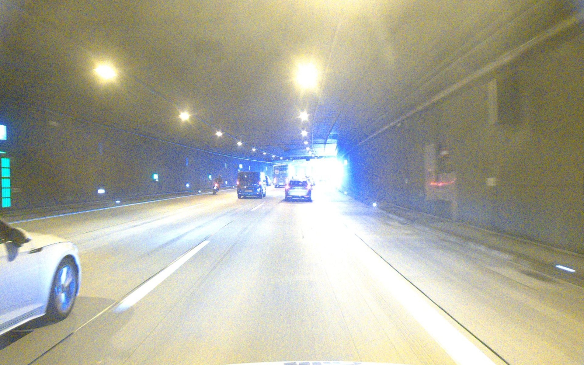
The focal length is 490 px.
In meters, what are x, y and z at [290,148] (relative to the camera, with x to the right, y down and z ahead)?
(-0.84, -3.87, 65.33)

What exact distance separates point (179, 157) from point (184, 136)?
424cm

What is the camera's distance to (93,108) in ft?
79.1

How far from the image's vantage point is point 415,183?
69.6 ft

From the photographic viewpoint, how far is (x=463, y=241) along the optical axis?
12.4 metres

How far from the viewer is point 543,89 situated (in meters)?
10.2

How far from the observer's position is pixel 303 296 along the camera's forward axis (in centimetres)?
648

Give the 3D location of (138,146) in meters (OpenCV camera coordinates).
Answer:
(-10.92, -2.17, 33.95)

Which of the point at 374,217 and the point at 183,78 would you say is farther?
the point at 374,217

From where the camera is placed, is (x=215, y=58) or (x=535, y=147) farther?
(x=215, y=58)

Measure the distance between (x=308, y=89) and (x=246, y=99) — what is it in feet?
11.3

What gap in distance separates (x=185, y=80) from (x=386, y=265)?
12.1 metres

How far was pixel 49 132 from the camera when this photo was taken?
2191 cm

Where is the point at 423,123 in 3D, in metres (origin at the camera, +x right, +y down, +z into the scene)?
(5.06, -2.16, 19.65)

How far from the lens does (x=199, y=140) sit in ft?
151

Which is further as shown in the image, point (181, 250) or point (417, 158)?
point (417, 158)

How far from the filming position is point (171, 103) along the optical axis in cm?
2244

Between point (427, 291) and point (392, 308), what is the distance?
1.00 m

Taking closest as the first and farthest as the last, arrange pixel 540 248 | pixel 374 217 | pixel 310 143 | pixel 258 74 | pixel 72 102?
pixel 540 248, pixel 258 74, pixel 374 217, pixel 72 102, pixel 310 143

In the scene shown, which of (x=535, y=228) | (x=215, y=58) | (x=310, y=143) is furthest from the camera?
(x=310, y=143)

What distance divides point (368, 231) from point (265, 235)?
3.30 m

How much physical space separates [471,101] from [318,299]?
1005 cm

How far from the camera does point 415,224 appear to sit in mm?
16986
